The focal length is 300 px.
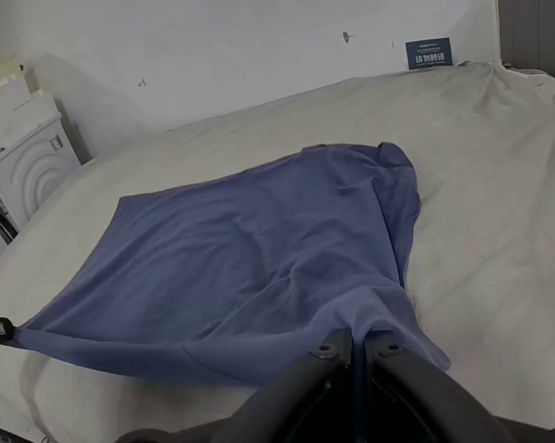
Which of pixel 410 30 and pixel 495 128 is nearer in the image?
pixel 495 128

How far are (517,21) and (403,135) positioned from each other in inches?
25.00

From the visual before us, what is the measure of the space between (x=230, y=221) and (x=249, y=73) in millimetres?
927

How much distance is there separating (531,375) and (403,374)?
20.2 cm

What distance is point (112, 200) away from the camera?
79.3 centimetres

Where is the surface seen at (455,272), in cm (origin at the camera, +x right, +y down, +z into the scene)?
(17.7, 5.6, 26.4)

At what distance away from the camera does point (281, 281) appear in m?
0.338

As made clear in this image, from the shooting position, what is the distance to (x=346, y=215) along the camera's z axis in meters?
0.376

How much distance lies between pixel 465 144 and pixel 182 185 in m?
0.592

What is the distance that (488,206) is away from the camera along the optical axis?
30.4 centimetres

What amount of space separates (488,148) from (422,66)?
0.790m

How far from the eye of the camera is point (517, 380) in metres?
0.161

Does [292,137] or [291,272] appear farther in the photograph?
[292,137]

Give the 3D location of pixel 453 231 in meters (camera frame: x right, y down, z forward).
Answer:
(0.200, 0.014, 0.303)

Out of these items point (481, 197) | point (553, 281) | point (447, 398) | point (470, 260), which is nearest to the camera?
point (447, 398)

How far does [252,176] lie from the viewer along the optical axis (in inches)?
21.76

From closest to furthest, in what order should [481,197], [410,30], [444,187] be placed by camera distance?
[481,197], [444,187], [410,30]

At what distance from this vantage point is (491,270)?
9.62 inches

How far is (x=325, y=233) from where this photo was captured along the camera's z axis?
371mm

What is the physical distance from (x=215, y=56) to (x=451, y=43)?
97.5 cm

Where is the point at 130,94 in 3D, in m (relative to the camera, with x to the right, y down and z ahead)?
(-0.793, -0.611, 1.370)

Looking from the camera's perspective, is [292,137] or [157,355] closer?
[157,355]

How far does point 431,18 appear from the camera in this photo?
0.840 m
